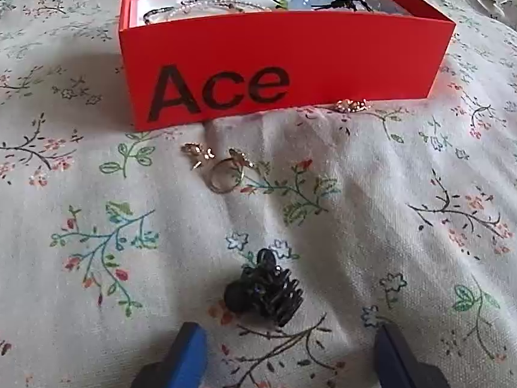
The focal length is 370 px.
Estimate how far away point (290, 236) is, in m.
0.146
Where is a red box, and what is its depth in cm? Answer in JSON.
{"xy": [192, 69], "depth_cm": 14.9}
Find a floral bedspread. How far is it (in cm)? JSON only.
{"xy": [19, 248], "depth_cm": 12.2}
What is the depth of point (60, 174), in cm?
14.4
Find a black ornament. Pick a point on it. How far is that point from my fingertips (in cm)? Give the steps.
Where the fingertips would meet: pixel (286, 336), depth ~ 13.1 cm
Black ornament: pixel (265, 288), depth ~ 11.9 cm
Ahead = object depth - fingertip depth = 11.9 - 13.1 = -1.2 cm
Right of the fingertips ~ -0.7 cm
Down from the fingertips ~ -1.9 cm
Distance = sqrt(ahead**2 + right**2 + down**2) = sqrt((-1.2)**2 + (-0.7)**2 + (-1.9)**2) = 2.4 cm
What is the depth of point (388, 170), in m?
0.163
